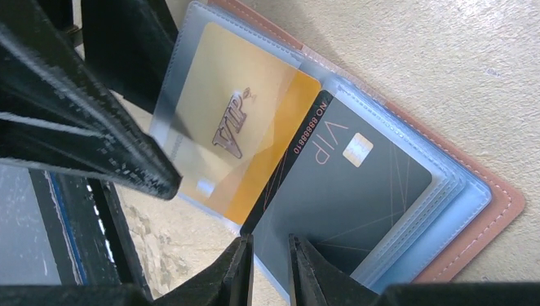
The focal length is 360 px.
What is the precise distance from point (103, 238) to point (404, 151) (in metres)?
0.266

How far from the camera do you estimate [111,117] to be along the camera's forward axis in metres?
0.124

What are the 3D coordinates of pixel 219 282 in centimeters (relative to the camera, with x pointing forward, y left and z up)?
(8.8, 1.3, -3.3)

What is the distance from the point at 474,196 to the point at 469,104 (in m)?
0.032

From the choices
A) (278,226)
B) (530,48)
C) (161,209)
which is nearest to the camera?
(530,48)

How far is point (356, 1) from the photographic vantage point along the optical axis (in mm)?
142

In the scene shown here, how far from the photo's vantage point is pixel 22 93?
0.418ft

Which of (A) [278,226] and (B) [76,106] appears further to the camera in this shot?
(A) [278,226]

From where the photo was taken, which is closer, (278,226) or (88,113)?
(88,113)

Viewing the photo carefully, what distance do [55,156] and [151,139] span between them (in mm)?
41

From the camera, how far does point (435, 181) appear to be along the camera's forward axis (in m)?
0.118

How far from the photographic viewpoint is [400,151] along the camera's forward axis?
125mm

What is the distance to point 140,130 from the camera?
132 mm

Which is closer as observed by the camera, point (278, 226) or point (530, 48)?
point (530, 48)

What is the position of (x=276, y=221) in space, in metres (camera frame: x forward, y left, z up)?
(0.162, -0.003, -0.032)

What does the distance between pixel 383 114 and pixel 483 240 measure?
5.6 centimetres

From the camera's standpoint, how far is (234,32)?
147mm

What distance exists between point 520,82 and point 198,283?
4.49 inches

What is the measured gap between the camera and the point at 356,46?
144mm

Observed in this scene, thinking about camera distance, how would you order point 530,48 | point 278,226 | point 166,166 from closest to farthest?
point 530,48
point 166,166
point 278,226

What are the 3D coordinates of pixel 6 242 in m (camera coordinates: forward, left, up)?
(0.458, 0.344, -0.117)

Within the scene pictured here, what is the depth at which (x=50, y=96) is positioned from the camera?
125 millimetres

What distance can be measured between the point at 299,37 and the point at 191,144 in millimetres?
71
